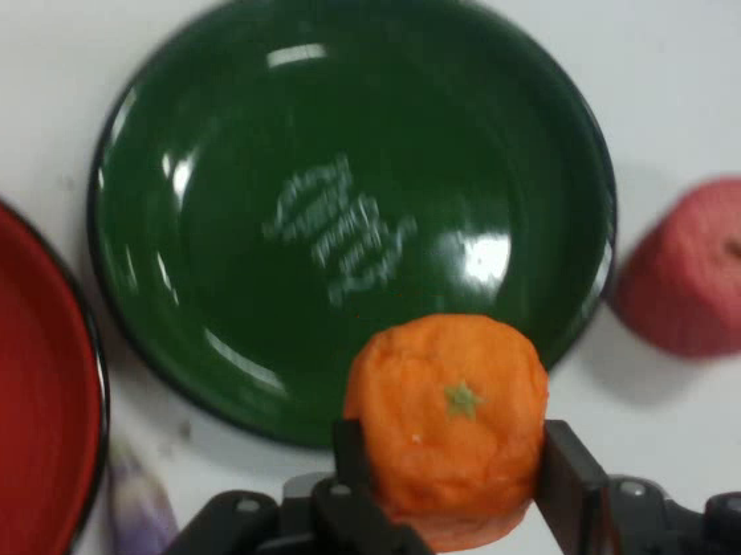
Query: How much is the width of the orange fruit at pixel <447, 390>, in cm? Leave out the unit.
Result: 3.8
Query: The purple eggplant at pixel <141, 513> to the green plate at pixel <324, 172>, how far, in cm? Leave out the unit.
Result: 17.3
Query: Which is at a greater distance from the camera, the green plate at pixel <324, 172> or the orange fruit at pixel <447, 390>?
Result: green plate
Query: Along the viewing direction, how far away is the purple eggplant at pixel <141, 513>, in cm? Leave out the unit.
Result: 30.7
